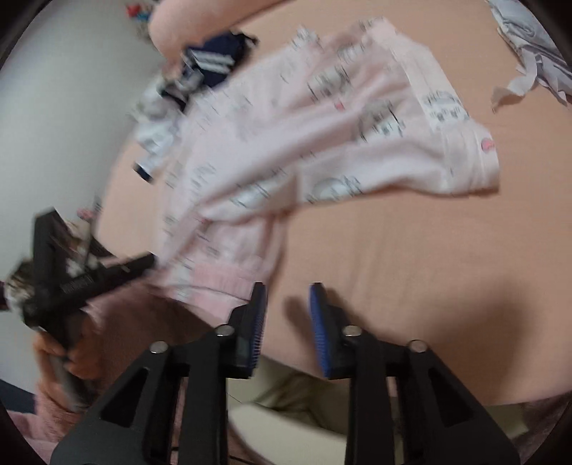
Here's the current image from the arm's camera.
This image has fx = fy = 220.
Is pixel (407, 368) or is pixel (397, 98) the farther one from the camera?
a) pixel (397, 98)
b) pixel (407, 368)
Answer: a)
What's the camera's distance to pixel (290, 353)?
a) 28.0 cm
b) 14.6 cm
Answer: b)
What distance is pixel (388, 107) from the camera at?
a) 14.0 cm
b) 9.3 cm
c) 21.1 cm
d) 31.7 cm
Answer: a)
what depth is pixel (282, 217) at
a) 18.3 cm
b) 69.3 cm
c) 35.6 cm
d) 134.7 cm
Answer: a)
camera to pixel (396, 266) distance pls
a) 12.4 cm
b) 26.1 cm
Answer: a)
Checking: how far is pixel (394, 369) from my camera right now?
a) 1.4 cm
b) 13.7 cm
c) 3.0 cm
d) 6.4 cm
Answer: d)
